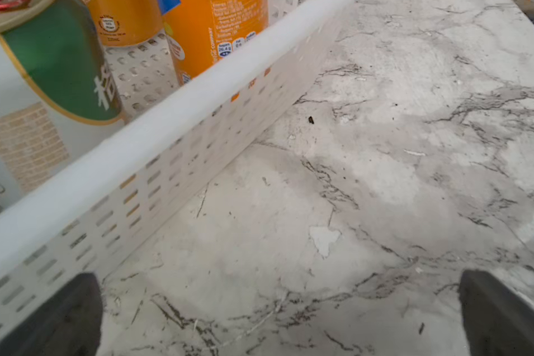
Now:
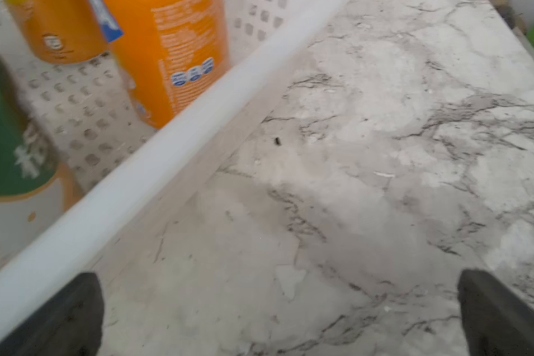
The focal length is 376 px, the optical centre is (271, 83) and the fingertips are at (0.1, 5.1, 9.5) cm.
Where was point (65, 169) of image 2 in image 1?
[125, 114]
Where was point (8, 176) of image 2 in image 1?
[87, 101]
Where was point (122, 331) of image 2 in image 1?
[167, 273]
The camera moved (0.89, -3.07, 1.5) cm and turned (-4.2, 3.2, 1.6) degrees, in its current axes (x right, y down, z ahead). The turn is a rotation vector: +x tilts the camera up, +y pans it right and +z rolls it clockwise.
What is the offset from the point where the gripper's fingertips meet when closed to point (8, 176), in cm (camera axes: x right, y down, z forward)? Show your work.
In image 1: (87, 101)
Lens distortion: small
Corrected for the turn = (87, 101) rotated by (4.2, -3.2, -1.6) degrees = (61, 79)
Shift in y = 79 - 176 = -97 px
Pixels from centre = 79 - 83 = -4 px
Depth = (focal length * move down - pixels from centre * move ahead) / shift = (376 * (-3.07) - (-4) * 1.5) / (-97) = (-1154.32 - (-6)) / (-97) = -1148.32 / (-97) = 11.8 cm
Right of the camera: about -8.3 cm
Down from the camera: about 2.7 cm
Offset = (right, down, depth) - fingertips = (-8.3, 2.7, 11.8) - (0.1, 5.1, 9.5) = (-8.4, -2.4, 2.3) cm
Would closing now pinch that exact spot? no
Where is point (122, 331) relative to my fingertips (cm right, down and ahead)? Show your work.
In image 1: (167, 273)
Lens distortion: small
Corrected for the turn = (167, 273) rotated by (4.2, -3.2, -1.6) degrees = (153, 245)
Shift in y = 245 - 331 = -86 px
Pixels from centre = 245 - 83 = 162 px
Depth = (focal length * move down - pixels from centre * move ahead) / shift = (376 * (-3.07) - 162 * 1.5) / (-86) = (-1154.32 - 243) / (-86) = -1397.32 / (-86) = 16.2 cm
Right of the camera: about -6.4 cm
Down from the camera: about 10.0 cm
Offset = (right, down, depth) - fingertips = (-6.4, 10.0, 16.2) - (0.1, 5.1, 9.5) = (-6.5, 4.9, 6.7) cm
Would closing now pinch that exact spot? no
